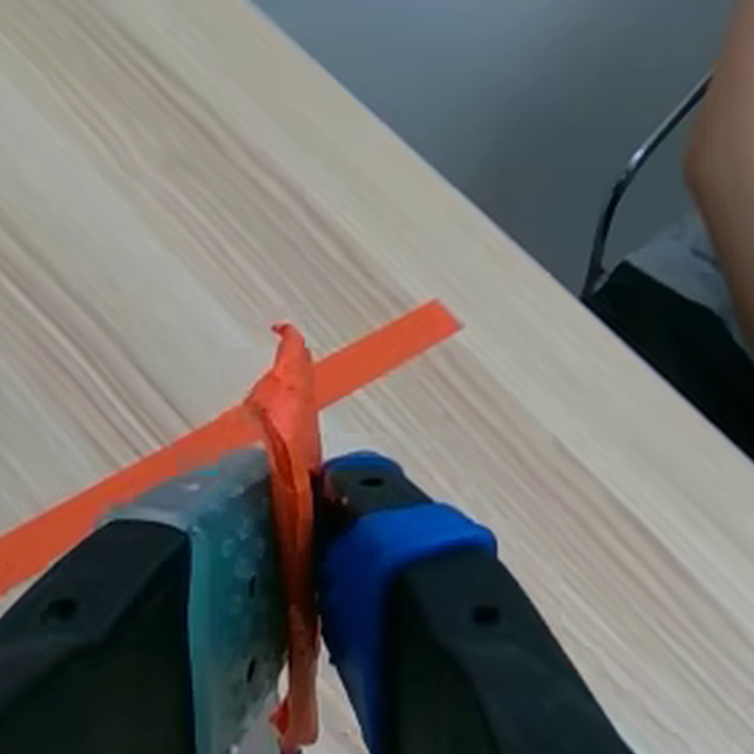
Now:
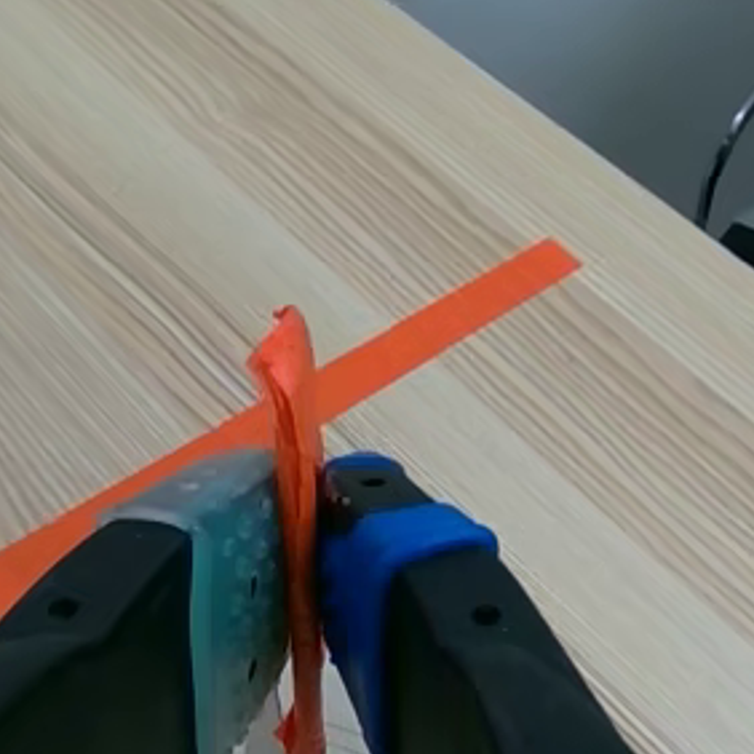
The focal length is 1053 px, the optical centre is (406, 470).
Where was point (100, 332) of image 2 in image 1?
[24, 374]
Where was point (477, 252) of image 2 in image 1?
[369, 309]
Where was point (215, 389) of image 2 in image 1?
[126, 431]
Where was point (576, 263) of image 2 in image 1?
[457, 325]
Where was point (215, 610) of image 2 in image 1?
on the gripper
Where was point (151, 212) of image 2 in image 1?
[75, 258]
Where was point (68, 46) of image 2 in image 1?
[3, 86]
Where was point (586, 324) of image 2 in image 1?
[461, 383]
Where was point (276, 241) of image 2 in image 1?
[189, 292]
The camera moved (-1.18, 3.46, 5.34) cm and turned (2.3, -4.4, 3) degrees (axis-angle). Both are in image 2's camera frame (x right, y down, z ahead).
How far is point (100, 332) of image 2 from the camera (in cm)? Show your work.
Same point in image 1: (24, 374)
Lens distortion: small
With the camera's turn undone = (24, 374) rotated by (-2.3, 4.4, -3) degrees = (111, 436)
Shift in y = 436 - 332 = 104 px
Pixels from centre = 436 - 470 = -34 px
Depth = (focal length * move down - pixels from centre * move ahead) / shift = (1053 * 3.46 - (-34) * 5.34) / 104 = (3643.38 - (-181.56)) / 104 = 3824.94 / 104 = 36.8 cm
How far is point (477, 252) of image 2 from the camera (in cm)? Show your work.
Same point in image 1: (369, 309)
Lens distortion: small
With the camera's turn undone = (369, 309) rotated by (-2.3, 4.4, -3) degrees = (443, 352)
Shift in y = 352 - 252 = 100 px
Pixels from centre = 352 - 470 = -118 px
Depth = (focal length * move down - pixels from centre * move ahead) / shift = (1053 * 3.46 - (-118) * 5.34) / 100 = (3643.38 - (-630.12)) / 100 = 4273.5 / 100 = 42.7 cm
